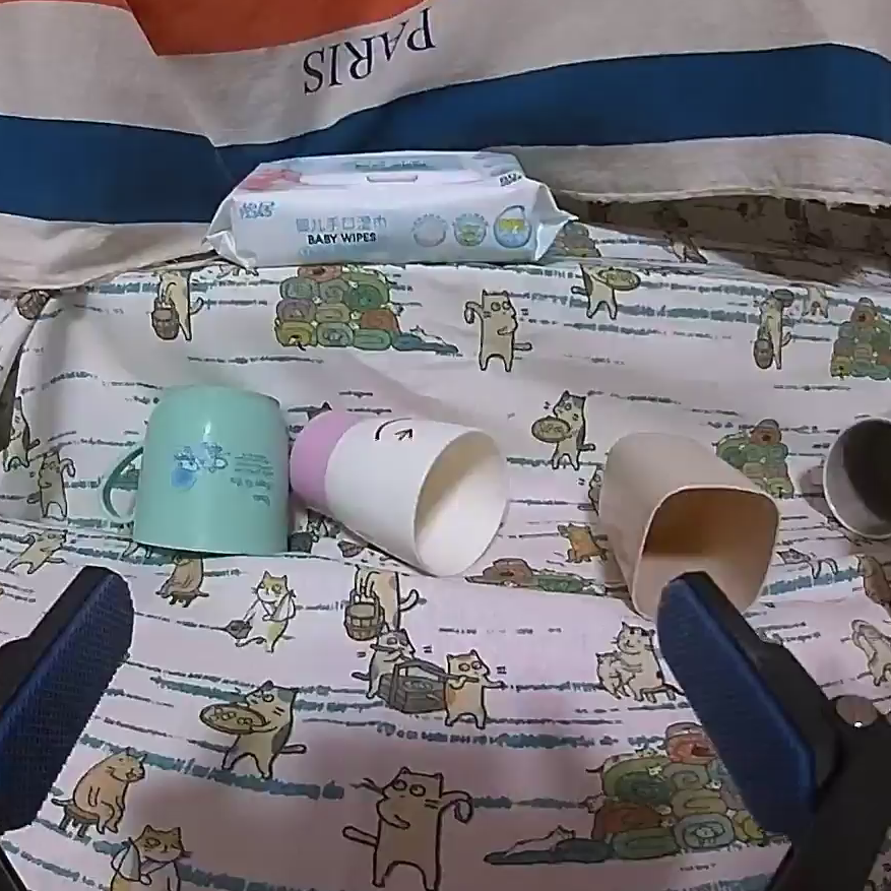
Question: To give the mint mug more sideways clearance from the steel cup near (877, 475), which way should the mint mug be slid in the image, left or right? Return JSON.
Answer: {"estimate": "left"}

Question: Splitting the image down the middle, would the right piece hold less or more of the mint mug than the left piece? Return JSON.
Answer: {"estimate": "less"}

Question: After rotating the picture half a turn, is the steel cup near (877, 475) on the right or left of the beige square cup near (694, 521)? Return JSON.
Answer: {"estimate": "left"}

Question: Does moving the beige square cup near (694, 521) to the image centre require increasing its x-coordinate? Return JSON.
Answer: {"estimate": "no"}

